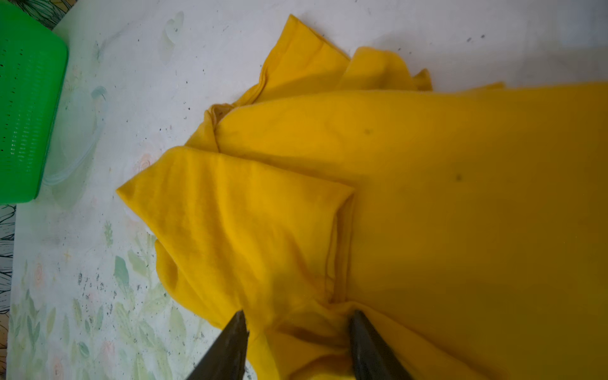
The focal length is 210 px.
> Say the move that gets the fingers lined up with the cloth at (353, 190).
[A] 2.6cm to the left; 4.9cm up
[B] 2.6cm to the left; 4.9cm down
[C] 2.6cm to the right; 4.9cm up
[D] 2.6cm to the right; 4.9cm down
C
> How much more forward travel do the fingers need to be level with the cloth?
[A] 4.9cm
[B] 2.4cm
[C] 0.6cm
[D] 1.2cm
B
